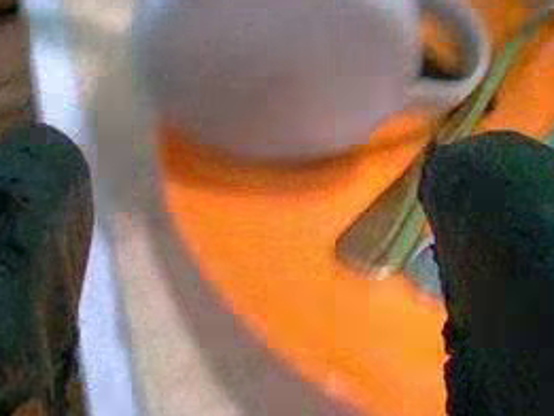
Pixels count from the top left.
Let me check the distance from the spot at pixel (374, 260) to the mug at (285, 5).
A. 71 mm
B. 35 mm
A.
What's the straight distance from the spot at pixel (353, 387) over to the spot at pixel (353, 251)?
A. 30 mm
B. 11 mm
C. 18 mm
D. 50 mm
D.
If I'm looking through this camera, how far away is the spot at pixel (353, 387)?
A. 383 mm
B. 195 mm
B.
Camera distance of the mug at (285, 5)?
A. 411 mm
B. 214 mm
B.
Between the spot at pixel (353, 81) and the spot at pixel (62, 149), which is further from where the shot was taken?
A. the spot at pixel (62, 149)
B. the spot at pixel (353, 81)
B.
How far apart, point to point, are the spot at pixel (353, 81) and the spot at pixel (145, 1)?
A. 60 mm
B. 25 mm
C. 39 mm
A.
